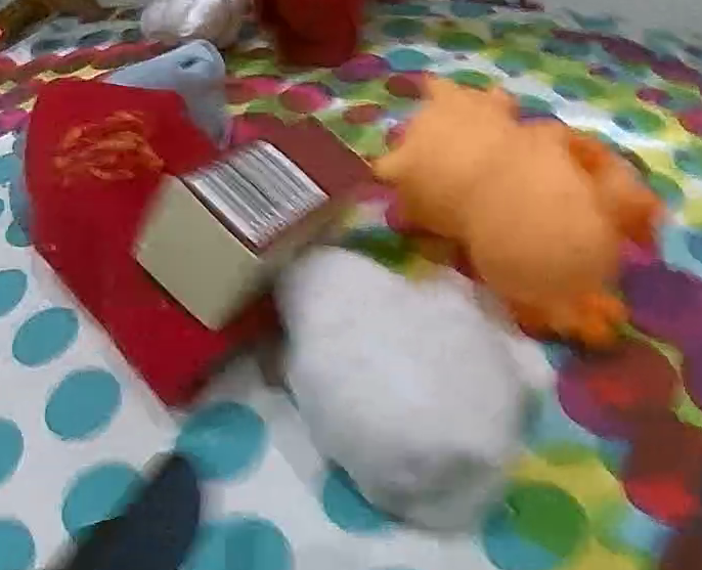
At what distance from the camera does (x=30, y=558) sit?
0.14 m

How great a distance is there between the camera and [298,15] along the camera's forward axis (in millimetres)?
276

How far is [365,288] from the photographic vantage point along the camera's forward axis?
14.4cm

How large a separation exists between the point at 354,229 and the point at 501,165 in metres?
0.07

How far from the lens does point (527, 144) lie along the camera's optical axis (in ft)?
0.50

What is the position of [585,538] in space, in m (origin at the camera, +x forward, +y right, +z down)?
(0.129, 0.052, 0.059)

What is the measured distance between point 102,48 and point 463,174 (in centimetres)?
27.8

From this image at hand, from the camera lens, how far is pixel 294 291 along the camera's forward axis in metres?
0.15

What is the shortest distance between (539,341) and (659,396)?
37 mm

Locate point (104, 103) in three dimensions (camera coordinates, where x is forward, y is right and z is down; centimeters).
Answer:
(17.9, -7.7, -5.5)

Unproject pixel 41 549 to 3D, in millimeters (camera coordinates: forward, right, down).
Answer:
(138, -82, 66)

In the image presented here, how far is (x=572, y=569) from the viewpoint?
125 mm

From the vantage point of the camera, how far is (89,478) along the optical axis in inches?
6.01

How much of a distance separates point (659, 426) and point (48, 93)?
207 millimetres

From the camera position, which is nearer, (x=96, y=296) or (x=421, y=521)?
(x=421, y=521)

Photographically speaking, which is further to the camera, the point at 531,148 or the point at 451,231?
the point at 451,231

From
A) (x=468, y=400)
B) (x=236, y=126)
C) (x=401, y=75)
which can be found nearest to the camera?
(x=468, y=400)

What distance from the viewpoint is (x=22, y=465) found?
0.512 ft

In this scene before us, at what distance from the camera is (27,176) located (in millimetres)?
181

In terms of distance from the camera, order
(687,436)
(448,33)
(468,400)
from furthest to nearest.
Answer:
(448,33) → (687,436) → (468,400)

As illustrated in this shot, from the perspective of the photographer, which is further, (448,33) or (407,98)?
(448,33)

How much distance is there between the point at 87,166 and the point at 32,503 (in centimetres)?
9.3
